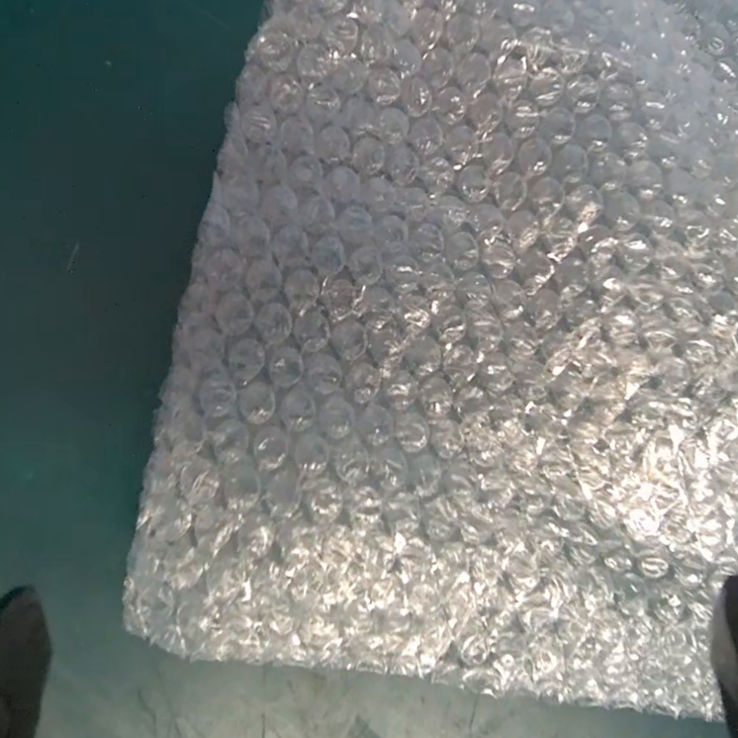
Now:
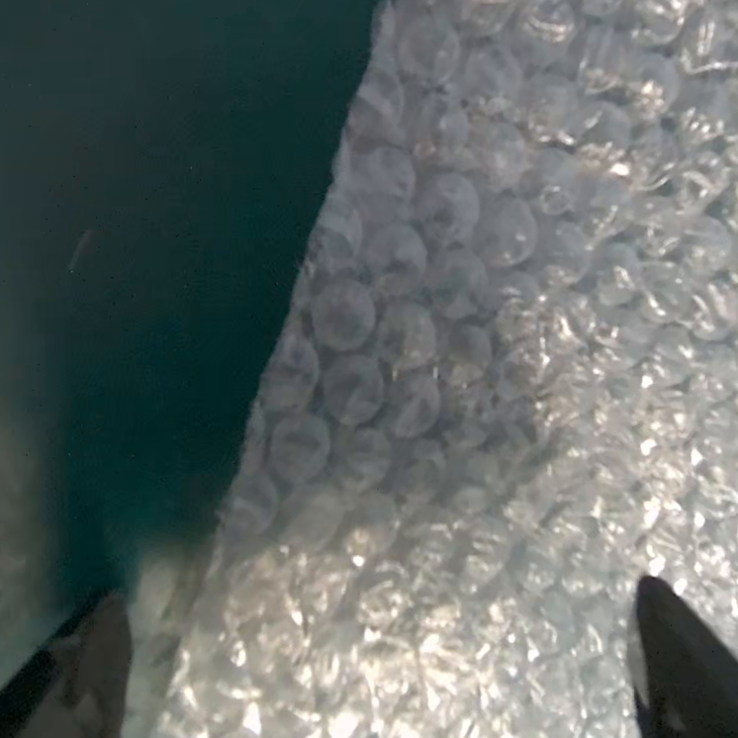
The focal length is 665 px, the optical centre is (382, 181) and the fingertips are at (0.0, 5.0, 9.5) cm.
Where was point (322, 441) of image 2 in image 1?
[219, 349]
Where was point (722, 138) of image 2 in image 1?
[444, 149]
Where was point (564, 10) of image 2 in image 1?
[332, 92]
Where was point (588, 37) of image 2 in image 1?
[348, 104]
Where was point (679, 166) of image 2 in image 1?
[421, 168]
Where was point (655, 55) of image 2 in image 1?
[390, 109]
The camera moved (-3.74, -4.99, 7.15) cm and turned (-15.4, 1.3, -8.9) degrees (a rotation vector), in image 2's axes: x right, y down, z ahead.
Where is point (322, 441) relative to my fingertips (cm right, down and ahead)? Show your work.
Same point in image 1: (219, 349)
Lens distortion: small
With the camera's turn undone = (219, 349) rotated by (15.4, -1.3, 8.9) degrees = (197, 140)
Shift in y = 140 - 441 = -301 px
Pixels from centre = 140 - 181 = -41 px
Depth = (focal length × move down - pixels from centre × move ahead) / shift = (665 × (-4.99) - (-41) × 7.15) / (-301) = (-3318.35 - (-293.15)) / (-301) = -3025.2 / (-301) = 10.1 cm
Right of the camera ≈ -0.9 cm
Down from the camera ≈ 3.7 cm
From the fingertips = (right, down, depth) - fingertips = (-0.9, 3.7, 10.1) - (0.0, 5.0, 9.5) = (-0.9, -1.3, 0.6) cm
Between the fingers? maybe
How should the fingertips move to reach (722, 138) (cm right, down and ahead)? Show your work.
Same point in image 1: (444, 149)
Lens distortion: small
With the camera's turn undone = (444, 149) rotated by (15.4, -1.3, 8.9) degrees = (450, -26)
Shift in x = 450 - 722 = -272 px
Pixels from centre = 450 - 382 = 68 px
Depth = (focal length × move right - pixels from centre × move ahead) / shift = (665 × (-3.74) - 68 × 7.15) / (-272) = (-2487.1 - 486.2) / (-272) = -2973.3 / (-272) = 10.9 cm
Right of the camera = (x - centre x) × depth / focal length = (722 - 382) × 10.9 / 665 = 5.6 cm
Down from the camera = (y - centre y) × depth / focal length = (138 - 181) × 10.9 / 665 = -0.7 cm
From the fingertips = (right, down, depth) - fingertips = (5.6, -0.7, 10.9) - (0.0, 5.0, 9.5) = (5.6, -5.7, 1.4) cm
Between the fingers? no
